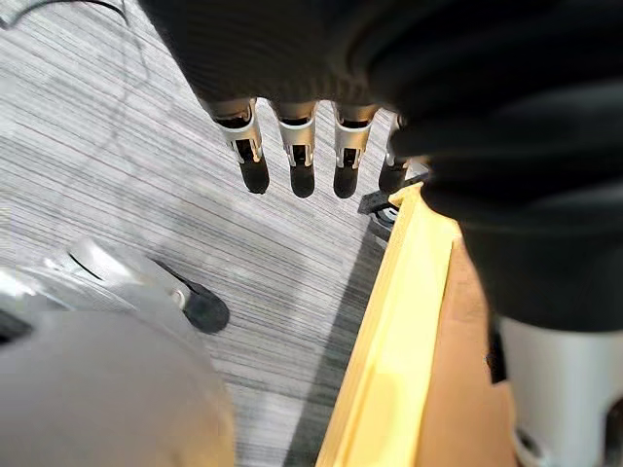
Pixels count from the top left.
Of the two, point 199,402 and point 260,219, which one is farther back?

Point 260,219.

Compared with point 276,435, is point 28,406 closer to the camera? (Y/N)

Y.

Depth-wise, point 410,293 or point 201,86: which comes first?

Point 201,86.

